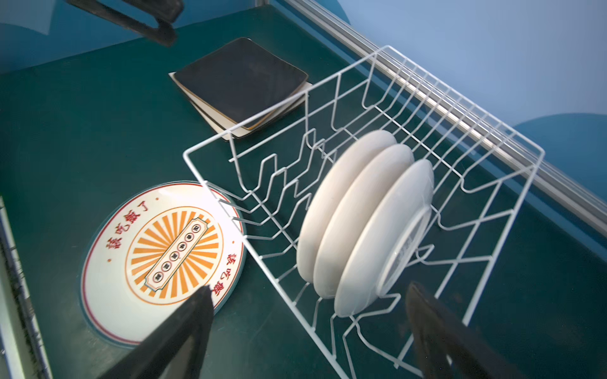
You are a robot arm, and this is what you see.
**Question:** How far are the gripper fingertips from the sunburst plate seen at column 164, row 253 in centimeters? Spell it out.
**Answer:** twenty-eight centimetres

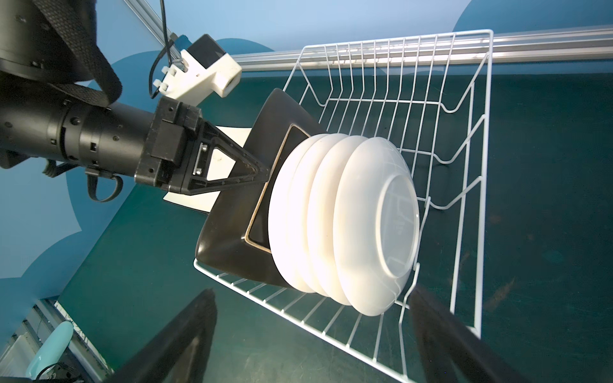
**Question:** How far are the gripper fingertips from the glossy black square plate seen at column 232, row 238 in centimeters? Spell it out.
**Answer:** fourteen centimetres

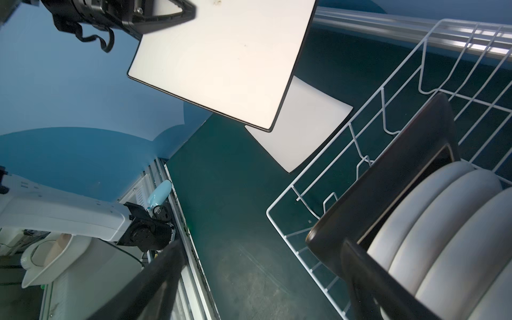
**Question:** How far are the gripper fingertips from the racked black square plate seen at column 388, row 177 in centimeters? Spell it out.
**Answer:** fifteen centimetres

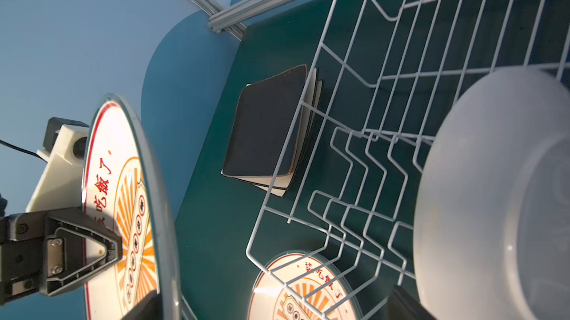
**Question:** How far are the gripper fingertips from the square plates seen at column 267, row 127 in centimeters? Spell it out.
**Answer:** forty-one centimetres

